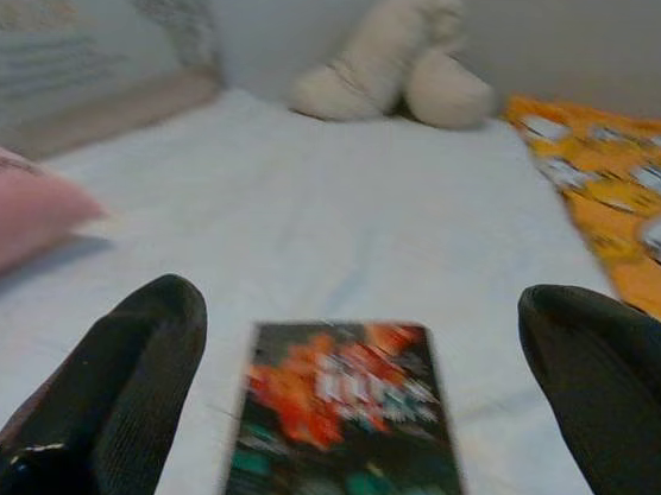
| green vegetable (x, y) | Not in frame. |
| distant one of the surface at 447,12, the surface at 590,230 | surface at 447,12 |
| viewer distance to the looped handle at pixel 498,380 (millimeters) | Can't see any looped handle. |
